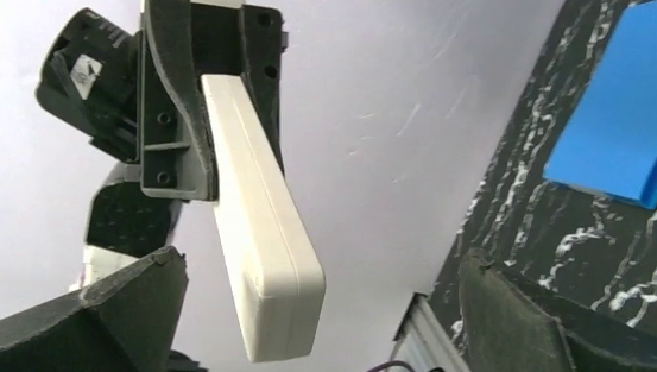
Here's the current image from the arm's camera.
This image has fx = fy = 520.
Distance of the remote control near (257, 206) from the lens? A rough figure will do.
163 mm.
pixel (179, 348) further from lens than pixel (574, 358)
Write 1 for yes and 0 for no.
1
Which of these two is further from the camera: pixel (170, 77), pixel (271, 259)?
Pixel (170, 77).
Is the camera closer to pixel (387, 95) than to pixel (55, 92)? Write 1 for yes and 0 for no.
0
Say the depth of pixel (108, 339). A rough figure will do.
98 mm.
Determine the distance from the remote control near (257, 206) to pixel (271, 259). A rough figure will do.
25 mm.
